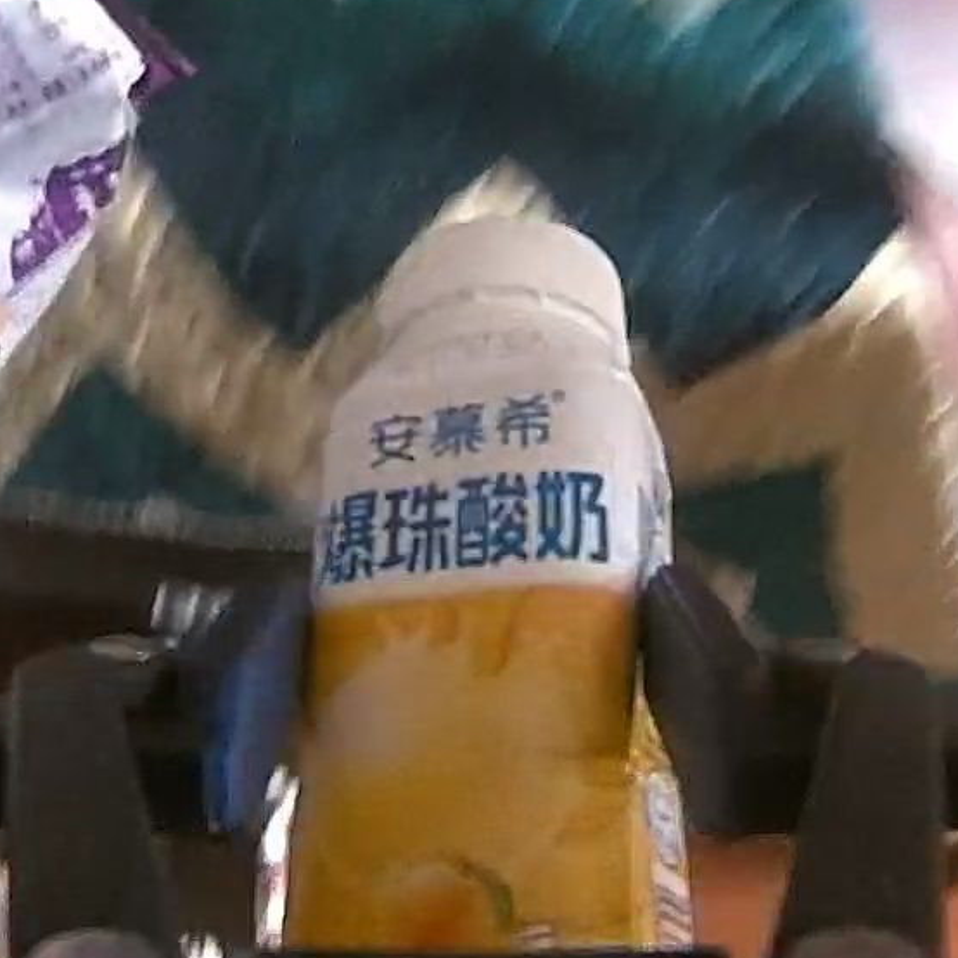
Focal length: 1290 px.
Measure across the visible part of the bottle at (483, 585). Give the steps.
Actual size ~ 3.3 cm
Opposite edges: (315, 585), (638, 585)
Size in the image = 638 - 315 = 323 px
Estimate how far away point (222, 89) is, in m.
0.498
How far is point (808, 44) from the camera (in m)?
0.539
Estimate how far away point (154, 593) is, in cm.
67.6
